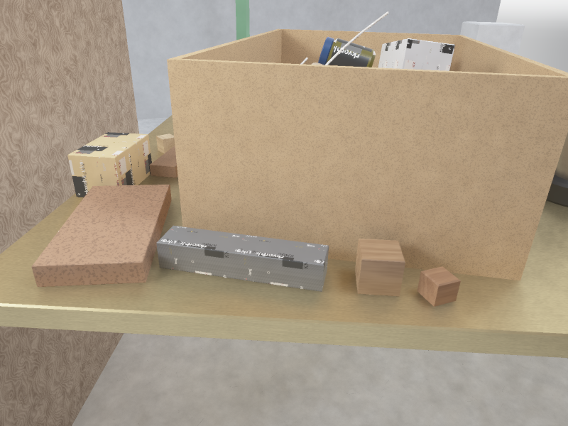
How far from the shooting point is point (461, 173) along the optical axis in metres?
0.445

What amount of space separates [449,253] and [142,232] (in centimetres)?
35.7

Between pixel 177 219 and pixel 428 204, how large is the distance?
33.6 cm

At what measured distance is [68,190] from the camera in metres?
1.027

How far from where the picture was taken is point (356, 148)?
1.487 feet

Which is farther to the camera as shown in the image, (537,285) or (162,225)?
(162,225)

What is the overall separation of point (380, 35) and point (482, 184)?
0.608 m

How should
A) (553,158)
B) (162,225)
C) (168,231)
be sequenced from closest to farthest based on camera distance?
(553,158) < (168,231) < (162,225)

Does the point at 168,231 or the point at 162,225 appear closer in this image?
the point at 168,231

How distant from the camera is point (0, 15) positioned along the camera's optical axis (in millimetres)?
776

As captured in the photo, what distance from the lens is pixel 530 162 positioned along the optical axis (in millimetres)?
428

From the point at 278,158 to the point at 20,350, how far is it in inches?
29.28

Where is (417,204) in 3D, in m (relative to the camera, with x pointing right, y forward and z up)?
(0.145, 0.468, 0.010)

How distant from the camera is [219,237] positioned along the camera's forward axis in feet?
1.607

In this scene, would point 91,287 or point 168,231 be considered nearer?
point 91,287

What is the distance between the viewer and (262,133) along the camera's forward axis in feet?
1.526

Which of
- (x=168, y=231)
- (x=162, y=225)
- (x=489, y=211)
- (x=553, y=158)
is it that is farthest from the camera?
(x=162, y=225)

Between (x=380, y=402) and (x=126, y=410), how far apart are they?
0.677 m

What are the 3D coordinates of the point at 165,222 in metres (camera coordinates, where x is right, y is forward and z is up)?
(-0.163, 0.593, -0.013)

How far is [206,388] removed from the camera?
3.949ft

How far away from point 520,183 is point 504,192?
1.6cm

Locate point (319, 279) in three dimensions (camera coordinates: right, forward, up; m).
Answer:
(0.037, 0.452, -0.070)

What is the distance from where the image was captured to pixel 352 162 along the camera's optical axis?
46.1 cm
